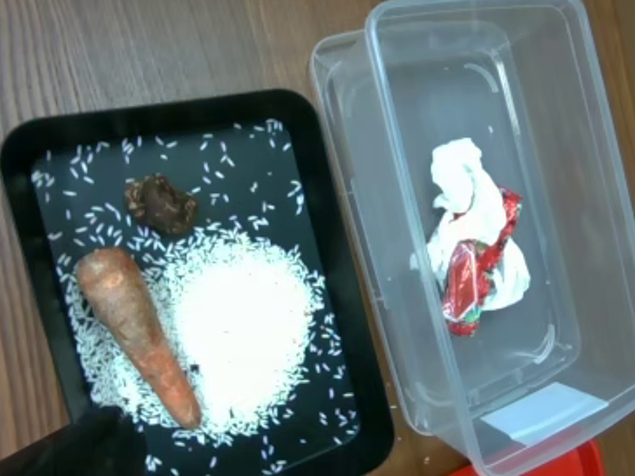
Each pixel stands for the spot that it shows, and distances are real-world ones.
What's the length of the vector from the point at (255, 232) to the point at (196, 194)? Roughly 4.7 cm.
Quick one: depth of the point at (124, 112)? It's about 38.1 cm away.
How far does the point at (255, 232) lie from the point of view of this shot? Depth: 41.3 cm.
